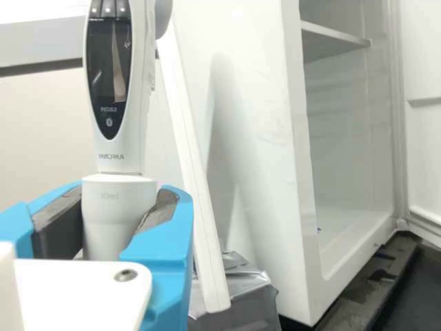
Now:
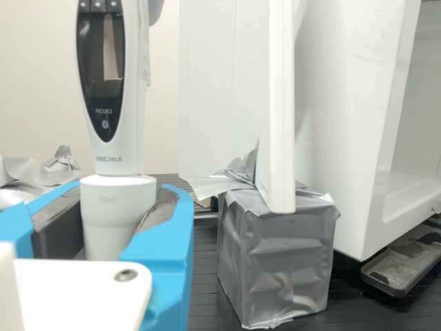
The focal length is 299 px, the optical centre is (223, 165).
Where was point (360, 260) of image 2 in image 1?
[311, 325]
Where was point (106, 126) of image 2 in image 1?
moved
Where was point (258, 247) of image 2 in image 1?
out of view
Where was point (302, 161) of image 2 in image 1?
[241, 233]
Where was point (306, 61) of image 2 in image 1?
[224, 144]
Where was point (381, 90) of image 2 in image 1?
[288, 168]
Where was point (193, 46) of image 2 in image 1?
hidden
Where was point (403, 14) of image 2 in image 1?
[289, 105]
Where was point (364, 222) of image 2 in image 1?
[304, 288]
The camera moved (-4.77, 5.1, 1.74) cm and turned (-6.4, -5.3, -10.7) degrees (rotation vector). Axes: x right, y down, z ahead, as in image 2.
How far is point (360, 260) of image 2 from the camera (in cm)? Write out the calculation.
Match in image 1: (311, 325)
Lens distortion: small
Without the rotation = (311, 325) rotated by (6.4, 5.3, 10.7) degrees = (308, 303)
Disparity in x = 308 - 360 = -52 px
Pixels from centre = 308 - 223 = 85 px
Depth = (focal length * move right - pixels from centre * move ahead) / disparity = (299 * (-4.77) - 85 * 1.74) / (-52) = (-1426.23 - 147.9) / (-52) = -1574.13 / (-52) = 30.3 cm
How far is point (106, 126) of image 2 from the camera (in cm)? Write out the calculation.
Match in image 1: it moved, so can't triangulate
Depth by eye ~ 10.8 cm
